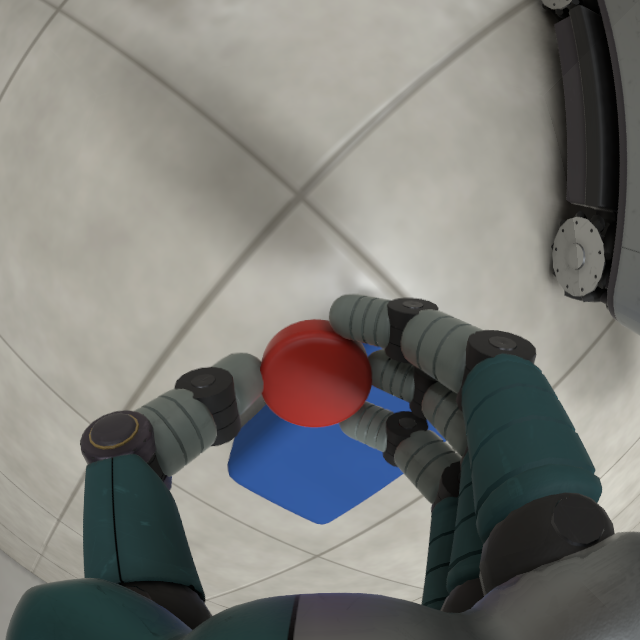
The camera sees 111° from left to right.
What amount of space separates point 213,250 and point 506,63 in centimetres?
53.8

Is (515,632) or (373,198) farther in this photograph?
(373,198)

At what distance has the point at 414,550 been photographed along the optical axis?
29.19 inches

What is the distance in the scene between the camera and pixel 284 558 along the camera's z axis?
0.727 m

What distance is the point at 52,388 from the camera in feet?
1.696

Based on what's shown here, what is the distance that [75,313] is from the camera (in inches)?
18.26

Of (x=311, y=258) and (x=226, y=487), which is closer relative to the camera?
(x=311, y=258)

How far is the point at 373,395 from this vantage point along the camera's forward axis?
39.4 centimetres

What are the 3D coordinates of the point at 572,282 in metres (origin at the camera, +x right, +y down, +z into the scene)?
(0.390, -0.058, 0.406)

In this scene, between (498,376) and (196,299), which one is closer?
(498,376)

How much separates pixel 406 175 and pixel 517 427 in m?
0.417

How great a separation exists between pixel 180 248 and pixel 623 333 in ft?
2.940

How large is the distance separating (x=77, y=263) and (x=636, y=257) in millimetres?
797

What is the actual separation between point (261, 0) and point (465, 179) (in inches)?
15.72

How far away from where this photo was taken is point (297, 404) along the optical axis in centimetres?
19.4

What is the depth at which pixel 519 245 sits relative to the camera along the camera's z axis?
1.483ft

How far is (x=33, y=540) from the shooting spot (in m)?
0.794

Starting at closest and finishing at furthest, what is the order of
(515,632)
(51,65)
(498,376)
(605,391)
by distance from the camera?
(515,632) < (498,376) < (51,65) < (605,391)

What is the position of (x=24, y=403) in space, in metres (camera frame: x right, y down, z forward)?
(-0.681, 0.193, 0.532)

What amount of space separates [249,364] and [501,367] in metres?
0.132

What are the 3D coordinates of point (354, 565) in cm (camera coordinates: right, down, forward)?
(9.8, 69.4, 75.5)

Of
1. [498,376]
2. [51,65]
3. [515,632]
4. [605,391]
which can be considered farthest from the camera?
[605,391]

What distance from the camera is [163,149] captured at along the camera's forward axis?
1.262 ft
